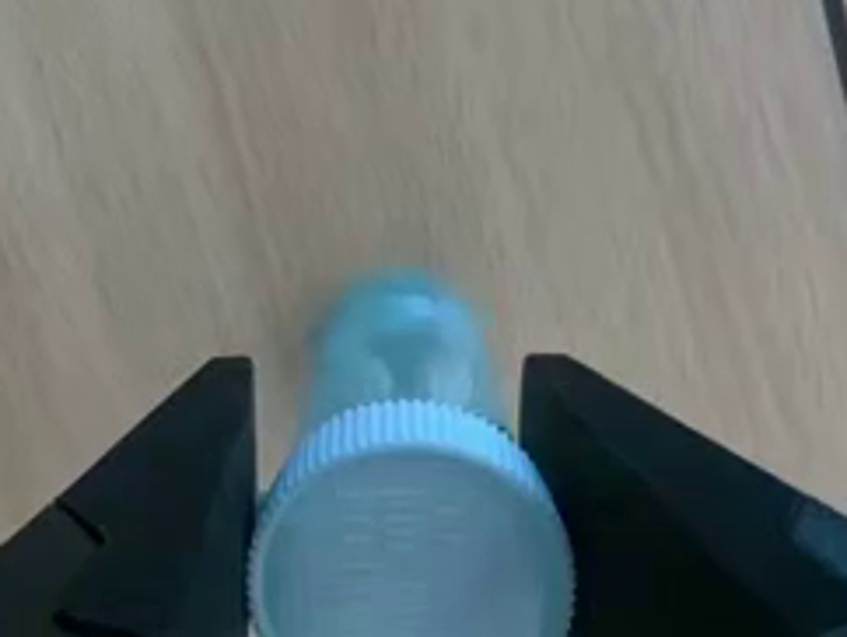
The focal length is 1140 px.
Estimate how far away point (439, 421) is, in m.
0.088
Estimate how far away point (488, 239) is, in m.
0.153
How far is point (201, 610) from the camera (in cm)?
7.0
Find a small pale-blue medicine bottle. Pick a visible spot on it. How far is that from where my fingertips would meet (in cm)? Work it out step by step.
Where the fingertips would meet: pixel (418, 424), depth: about 10.9 cm
Small pale-blue medicine bottle: pixel (397, 519), depth: about 8.5 cm
Ahead = object depth - fingertip depth = 8.5 - 10.9 = -2.4 cm
Right of the fingertips: about -0.4 cm
Down from the fingertips: about 0.3 cm
Total distance = sqrt(ahead^2 + right^2 + down^2) = sqrt((-2.4)^2 + (-0.4)^2 + 0.3^2) = 2.5 cm
